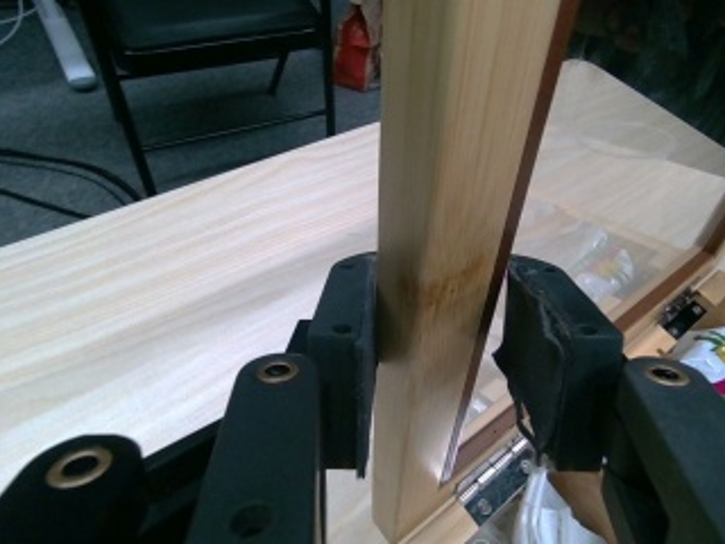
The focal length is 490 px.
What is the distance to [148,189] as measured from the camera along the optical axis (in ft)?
3.590

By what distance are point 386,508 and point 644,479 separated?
99mm

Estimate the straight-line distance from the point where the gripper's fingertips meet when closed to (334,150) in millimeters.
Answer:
309

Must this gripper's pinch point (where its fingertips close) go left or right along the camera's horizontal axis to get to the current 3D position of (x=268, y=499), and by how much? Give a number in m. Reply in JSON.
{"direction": "left", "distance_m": 0.029}

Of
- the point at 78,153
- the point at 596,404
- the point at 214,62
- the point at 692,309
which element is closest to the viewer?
the point at 596,404

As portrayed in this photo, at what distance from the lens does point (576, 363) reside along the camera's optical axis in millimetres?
72

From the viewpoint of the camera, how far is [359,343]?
0.076 m

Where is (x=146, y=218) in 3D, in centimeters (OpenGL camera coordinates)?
(-14.2, 3.5, -33.7)

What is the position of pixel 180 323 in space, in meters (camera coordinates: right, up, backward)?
(-0.103, -0.029, -0.290)

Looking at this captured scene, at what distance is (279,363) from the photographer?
73 millimetres

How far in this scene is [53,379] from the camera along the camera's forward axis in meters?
0.264

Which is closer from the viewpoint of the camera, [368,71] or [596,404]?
[596,404]

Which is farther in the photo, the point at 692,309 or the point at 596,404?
the point at 692,309

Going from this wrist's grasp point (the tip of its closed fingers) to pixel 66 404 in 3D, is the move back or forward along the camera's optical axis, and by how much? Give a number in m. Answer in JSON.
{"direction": "forward", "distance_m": 0.144}

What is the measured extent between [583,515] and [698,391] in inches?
6.19

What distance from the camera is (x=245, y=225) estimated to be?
0.342m

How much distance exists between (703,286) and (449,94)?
9.93 inches

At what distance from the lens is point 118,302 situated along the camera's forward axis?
296mm

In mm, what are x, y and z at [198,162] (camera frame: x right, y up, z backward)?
(-411, 278, -1278)

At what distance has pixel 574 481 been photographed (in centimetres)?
18.8

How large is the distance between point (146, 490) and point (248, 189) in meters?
0.318

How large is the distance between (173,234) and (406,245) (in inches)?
11.26

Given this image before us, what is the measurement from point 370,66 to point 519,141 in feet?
5.058

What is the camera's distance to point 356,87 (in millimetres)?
1546

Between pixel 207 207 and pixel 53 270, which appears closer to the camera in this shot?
pixel 53 270

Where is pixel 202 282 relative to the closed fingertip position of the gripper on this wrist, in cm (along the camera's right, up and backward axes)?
(-11.6, 0.1, -19.7)

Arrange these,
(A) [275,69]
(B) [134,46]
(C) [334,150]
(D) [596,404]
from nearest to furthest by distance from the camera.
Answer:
(D) [596,404]
(C) [334,150]
(B) [134,46]
(A) [275,69]
